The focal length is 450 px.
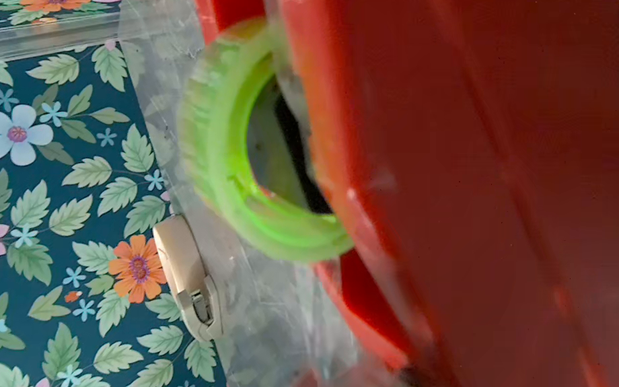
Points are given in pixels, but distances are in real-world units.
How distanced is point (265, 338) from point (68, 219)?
50.9 cm

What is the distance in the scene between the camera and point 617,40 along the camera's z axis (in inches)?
2.93

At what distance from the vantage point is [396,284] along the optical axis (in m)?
0.071

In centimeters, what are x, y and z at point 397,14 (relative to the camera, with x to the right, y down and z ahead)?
(1.2, -2.2, 5.6)

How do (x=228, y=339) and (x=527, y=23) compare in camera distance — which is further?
(x=228, y=339)

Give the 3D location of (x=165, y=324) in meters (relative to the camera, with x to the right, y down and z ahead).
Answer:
(-0.254, 0.213, 0.869)

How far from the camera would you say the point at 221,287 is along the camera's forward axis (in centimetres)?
58.9

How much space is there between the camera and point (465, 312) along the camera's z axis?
0.244ft

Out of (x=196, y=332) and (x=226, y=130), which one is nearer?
(x=226, y=130)

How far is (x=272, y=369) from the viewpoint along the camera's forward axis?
466 millimetres

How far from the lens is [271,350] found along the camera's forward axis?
44.8 cm

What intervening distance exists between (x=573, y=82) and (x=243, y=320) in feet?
1.576

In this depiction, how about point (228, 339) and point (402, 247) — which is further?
point (228, 339)

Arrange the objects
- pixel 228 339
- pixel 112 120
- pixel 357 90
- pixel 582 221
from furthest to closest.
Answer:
pixel 112 120, pixel 228 339, pixel 582 221, pixel 357 90

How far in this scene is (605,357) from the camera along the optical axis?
91mm

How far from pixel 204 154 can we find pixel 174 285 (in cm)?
61.9

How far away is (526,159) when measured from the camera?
72mm

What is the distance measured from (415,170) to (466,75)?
15mm

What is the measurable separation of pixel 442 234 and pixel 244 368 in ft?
1.928

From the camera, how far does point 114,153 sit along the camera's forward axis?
2.707 ft

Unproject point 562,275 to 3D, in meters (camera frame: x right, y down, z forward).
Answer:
(0.046, 0.014, 0.081)

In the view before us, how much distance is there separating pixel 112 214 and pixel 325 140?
2.754 feet

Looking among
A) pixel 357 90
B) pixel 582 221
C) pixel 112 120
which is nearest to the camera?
pixel 357 90
